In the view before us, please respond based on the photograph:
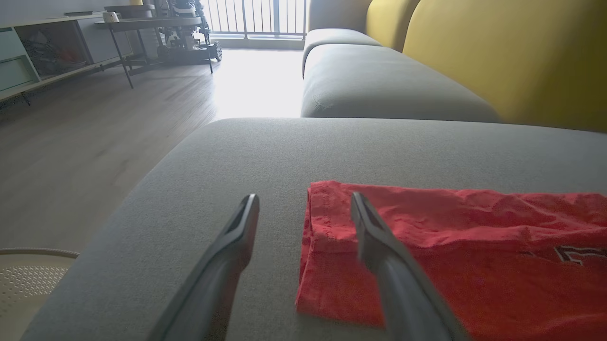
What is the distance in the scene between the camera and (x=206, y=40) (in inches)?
95.47

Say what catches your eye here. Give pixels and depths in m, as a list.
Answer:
- table (151, 23): 1.738 m
- wooden floor (94, 132): 1.202 m
- garment (450, 223): 0.220 m
- yellow backrest (498, 57): 0.691 m

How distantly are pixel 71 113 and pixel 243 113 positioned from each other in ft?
3.61

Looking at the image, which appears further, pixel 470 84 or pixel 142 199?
pixel 470 84

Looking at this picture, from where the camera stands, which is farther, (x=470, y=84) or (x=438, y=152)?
(x=470, y=84)

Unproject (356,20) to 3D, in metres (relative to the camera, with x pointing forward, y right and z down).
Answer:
(2.220, 0.532, -1.391)

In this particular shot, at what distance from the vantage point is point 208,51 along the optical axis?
2390mm

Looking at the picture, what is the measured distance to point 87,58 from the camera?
1738 millimetres

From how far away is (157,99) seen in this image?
1.59 metres

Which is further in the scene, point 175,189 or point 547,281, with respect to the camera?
point 175,189

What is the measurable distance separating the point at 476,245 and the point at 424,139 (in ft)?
0.72

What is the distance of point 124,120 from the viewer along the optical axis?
132.5 cm

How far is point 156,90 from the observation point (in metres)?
1.73

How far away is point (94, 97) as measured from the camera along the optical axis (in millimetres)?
1619

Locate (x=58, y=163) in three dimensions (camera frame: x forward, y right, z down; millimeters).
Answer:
(983, -1085, 2)

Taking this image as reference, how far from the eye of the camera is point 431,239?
19.8 centimetres

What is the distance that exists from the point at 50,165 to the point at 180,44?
1.96 meters

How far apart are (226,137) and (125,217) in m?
0.20
